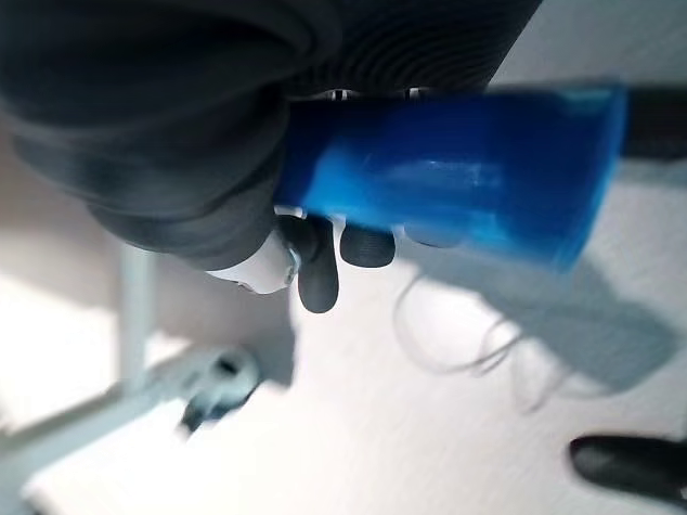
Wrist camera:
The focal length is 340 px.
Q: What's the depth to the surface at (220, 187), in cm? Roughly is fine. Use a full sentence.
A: The surface at (220, 187) sits 6 cm from the camera.
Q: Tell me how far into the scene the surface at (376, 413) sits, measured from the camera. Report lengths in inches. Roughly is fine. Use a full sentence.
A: The surface at (376, 413) sits 19 in from the camera.
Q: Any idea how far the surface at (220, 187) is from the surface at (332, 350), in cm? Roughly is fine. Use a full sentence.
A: In the real scene, the surface at (220, 187) and the surface at (332, 350) are separated by 47 cm, point to point.
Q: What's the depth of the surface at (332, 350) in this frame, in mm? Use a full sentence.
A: The surface at (332, 350) appears at a camera distance of 507 mm.
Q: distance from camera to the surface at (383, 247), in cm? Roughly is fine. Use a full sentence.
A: The depth of the surface at (383, 247) is 13 cm.
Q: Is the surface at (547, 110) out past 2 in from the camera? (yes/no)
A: yes
